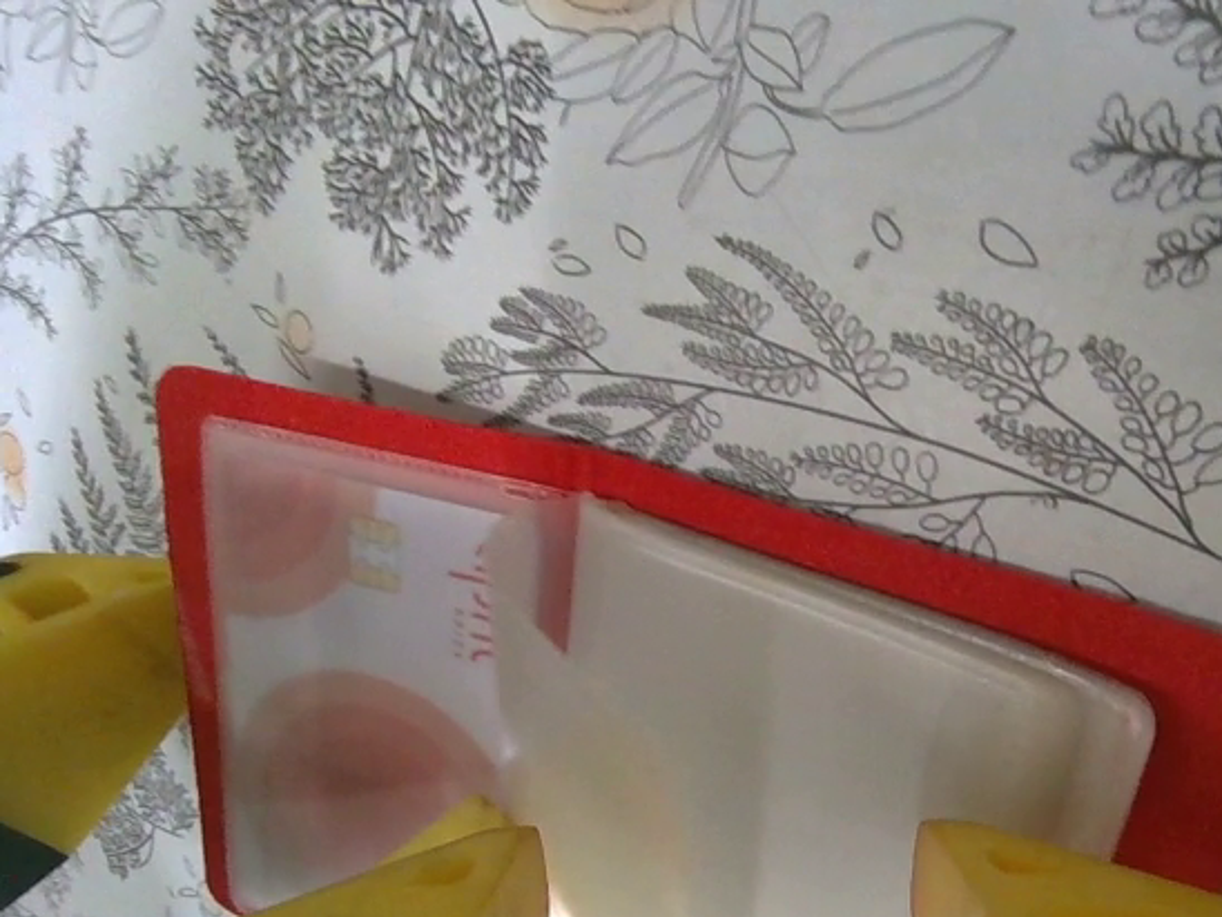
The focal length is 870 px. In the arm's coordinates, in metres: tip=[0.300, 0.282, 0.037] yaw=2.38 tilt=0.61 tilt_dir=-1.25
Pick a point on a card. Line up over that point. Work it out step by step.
Card: pixel (360, 648)
Spot straight below the gripper: (798, 805)
Error right in the image ≈ -0.071 m
Error up in the image ≈ 0.012 m
Image right, in the arm's axes = (cos(yaw), sin(yaw)) = (cos(2.38), sin(2.38)) = (-0.724, 0.690)
Image up, in the arm's axes = (-sin(yaw), cos(yaw)) = (-0.690, -0.724)
Move = error right · image right + error up · image up = -0.071 · (-0.724, 0.690) + 0.012 · (-0.690, -0.724) = (0.043, -0.058) m
Target = tip + move = (0.300, 0.282) + (0.043, -0.058) = (0.343, 0.224) m
Length of the move = √(0.043² + (-0.058)²) = 0.072 m
Lined up to begin with (within 0.02 m)? 0.072 ≥ 0.02, so no
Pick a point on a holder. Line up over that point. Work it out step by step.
Holder: pixel (1205, 715)
Spot straight below the gripper: (798, 805)
Error right in the image ≈ 0.044 m
Error up in the image ≈ 0.018 m
Image right, in the arm's axes = (cos(yaw), sin(yaw)) = (cos(2.38), sin(2.38)) = (-0.724, 0.690)
Image up, in the arm's axes = (-sin(yaw), cos(yaw)) = (-0.690, -0.724)
Move = error right · image right + error up · image up = 0.044 · (-0.724, 0.690) + 0.018 · (-0.690, -0.724) = (-0.044, 0.017) m
Target = tip + move = (0.300, 0.282) + (-0.044, 0.017) = (0.256, 0.299) m
Length of the move = √((-0.044)² + 0.017²) = 0.047 m
Lined up to begin with (within 0.02 m)? 0.047 ≥ 0.02, so no
